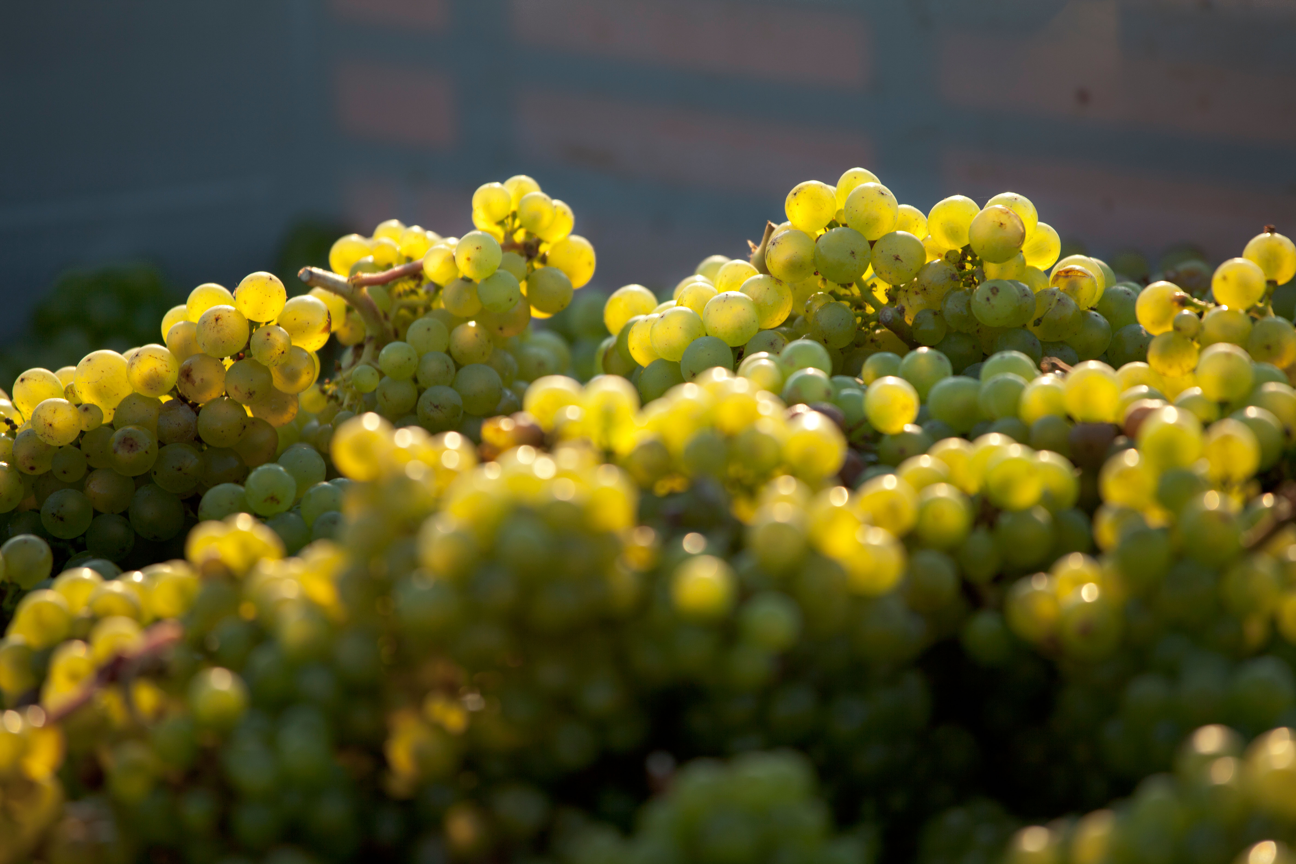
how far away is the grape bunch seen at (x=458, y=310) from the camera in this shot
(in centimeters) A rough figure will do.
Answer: 48cm.
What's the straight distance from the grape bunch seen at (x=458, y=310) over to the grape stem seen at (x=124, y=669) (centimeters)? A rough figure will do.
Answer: 17cm.
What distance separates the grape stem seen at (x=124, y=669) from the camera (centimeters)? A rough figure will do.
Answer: 34cm.
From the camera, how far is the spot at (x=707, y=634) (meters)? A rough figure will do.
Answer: 0.32m.
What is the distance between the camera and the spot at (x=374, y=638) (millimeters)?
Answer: 332mm.
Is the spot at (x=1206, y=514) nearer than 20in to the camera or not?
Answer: Yep.
